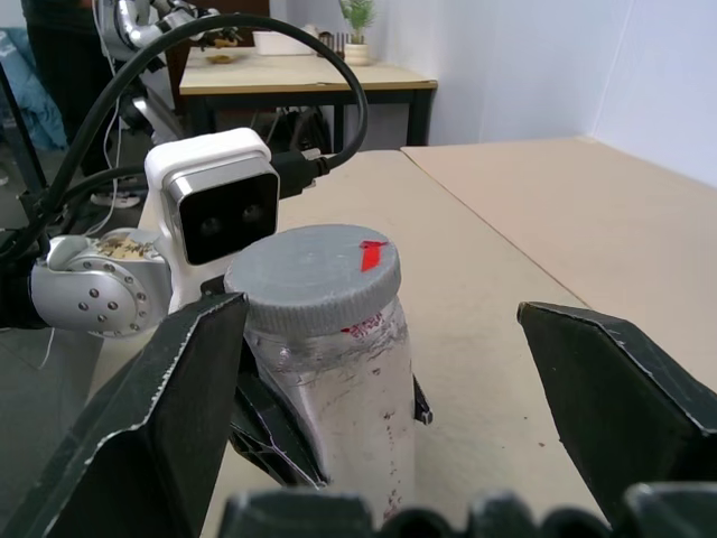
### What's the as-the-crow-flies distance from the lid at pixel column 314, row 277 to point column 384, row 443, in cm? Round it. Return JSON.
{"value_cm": 6}

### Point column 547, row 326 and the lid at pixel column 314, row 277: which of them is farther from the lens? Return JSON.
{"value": "lid at pixel column 314, row 277"}

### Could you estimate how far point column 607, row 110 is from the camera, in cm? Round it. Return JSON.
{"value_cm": 79}

